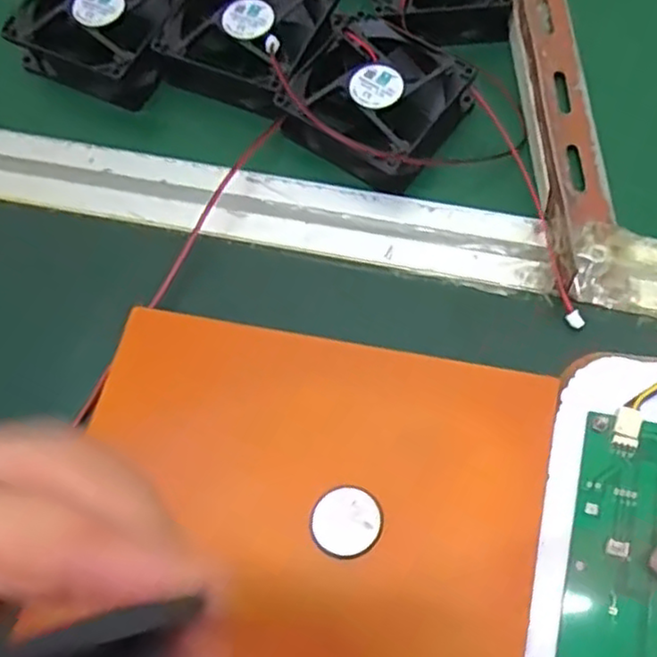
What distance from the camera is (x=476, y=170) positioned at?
15.18 inches

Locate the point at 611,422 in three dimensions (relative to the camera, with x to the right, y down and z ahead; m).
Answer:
(0.123, 0.041, 0.279)

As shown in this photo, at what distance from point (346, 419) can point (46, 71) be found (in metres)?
0.28

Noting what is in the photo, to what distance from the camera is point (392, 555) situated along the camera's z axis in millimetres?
271

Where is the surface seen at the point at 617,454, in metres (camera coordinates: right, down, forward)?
(0.126, 0.055, 0.276)

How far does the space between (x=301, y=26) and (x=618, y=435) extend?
0.29 meters

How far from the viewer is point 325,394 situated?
309 mm

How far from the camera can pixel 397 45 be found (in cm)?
39.2

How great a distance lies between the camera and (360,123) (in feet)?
1.20

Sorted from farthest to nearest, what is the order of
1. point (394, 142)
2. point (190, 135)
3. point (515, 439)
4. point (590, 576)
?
point (190, 135)
point (394, 142)
point (515, 439)
point (590, 576)

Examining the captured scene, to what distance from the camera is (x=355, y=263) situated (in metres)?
0.35

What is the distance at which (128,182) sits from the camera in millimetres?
396

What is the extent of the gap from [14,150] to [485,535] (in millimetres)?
330

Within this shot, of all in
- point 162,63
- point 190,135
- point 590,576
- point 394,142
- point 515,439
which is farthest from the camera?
point 190,135

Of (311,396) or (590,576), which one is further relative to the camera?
(311,396)

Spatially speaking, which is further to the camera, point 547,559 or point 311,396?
point 311,396

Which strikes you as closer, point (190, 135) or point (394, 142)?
point (394, 142)

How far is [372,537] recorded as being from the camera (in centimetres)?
27.5

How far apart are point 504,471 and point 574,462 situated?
1.22 inches

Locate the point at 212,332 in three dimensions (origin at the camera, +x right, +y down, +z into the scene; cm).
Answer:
(-5.0, 0.3, 31.7)

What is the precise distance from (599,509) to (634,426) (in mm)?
40

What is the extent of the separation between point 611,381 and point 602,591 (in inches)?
3.64

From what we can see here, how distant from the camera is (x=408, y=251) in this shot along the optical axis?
356mm
